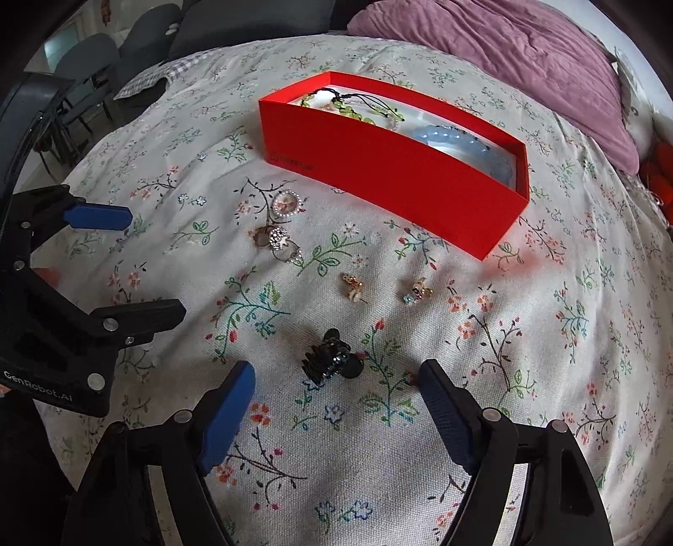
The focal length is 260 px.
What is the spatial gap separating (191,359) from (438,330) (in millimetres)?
125

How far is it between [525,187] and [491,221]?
30mm

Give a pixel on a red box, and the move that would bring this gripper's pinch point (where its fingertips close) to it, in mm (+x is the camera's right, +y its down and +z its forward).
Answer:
(390, 172), offset (30, -107, 6)

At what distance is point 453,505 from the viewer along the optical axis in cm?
8.1

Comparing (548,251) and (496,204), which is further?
(548,251)

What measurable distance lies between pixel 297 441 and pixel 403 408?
49 millimetres

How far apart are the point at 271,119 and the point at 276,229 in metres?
0.08

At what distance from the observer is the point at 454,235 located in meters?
0.15

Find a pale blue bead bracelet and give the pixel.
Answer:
(458, 145)

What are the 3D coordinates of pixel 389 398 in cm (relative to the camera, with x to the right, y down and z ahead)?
(2.3, 4.7, 10.9)

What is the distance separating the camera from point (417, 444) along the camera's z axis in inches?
3.79

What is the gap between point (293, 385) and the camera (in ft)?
0.37

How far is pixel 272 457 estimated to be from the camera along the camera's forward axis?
0.10m

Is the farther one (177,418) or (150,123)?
(150,123)

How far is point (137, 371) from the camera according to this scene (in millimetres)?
104

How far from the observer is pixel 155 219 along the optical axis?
0.15 metres

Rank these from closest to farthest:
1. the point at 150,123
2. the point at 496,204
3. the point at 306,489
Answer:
the point at 306,489 < the point at 496,204 < the point at 150,123

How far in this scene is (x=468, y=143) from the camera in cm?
14.6

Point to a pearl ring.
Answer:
(287,205)

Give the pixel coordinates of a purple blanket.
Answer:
(504,55)

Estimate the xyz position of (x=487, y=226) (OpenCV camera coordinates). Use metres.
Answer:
(0.085, -0.039, 0.127)
